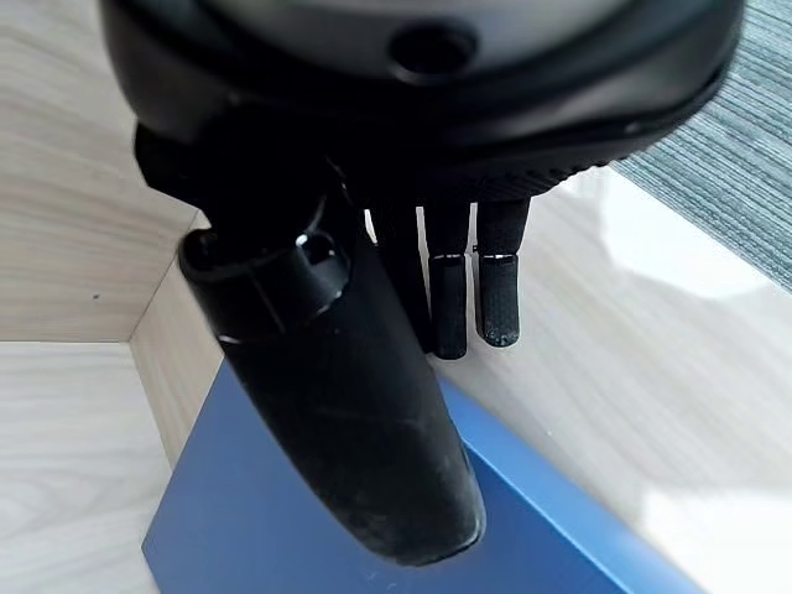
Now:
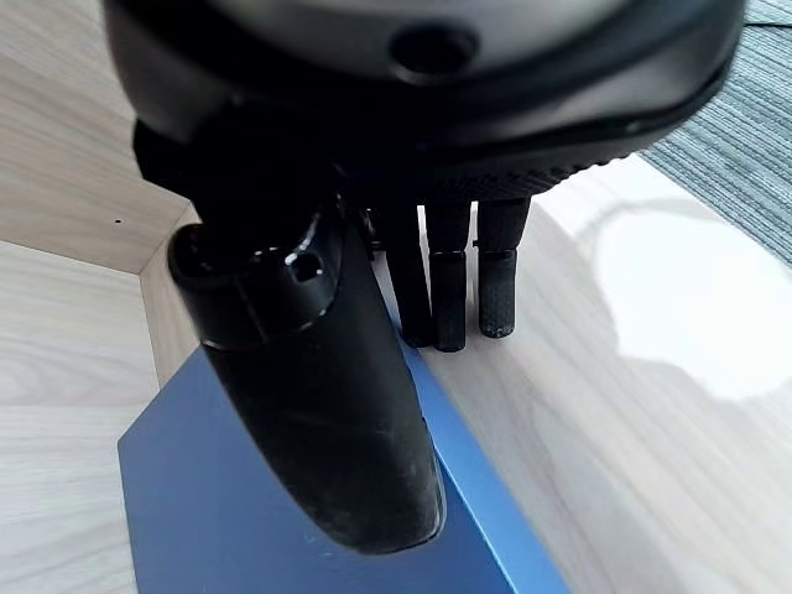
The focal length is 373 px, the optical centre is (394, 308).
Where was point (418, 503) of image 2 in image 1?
on the gripper
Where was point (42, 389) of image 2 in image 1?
[51, 506]
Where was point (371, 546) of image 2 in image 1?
on the gripper
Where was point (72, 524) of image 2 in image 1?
out of view
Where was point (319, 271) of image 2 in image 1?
on the gripper
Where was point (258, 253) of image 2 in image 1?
on the gripper
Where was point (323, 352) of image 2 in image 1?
on the gripper
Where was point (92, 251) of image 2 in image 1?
[73, 330]
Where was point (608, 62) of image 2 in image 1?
on the gripper
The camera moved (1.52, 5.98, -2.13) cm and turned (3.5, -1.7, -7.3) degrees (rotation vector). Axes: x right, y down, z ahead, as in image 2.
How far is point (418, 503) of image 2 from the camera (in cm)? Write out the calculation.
Same point in image 1: it moves with the camera, so can't triangulate
Estimated depth: about 9.1 cm
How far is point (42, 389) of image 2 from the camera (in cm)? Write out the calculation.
Same point in image 1: (51, 506)
Lens distortion: small
Without the rotation = (51, 506) rotated by (-3.5, 1.7, 7.3) degrees = (37, 485)
Disparity in y = 485 - 389 = 96 px
Pixels from centre = 485 - 308 = 177 px
Depth = (focal length * move down - pixels from centre * move ahead) / disparity = (373 * 5.98 - 177 * (-2.13)) / 96 = (2230.54 - (-377.01)) / 96 = 2607.55 / 96 = 27.2 cm
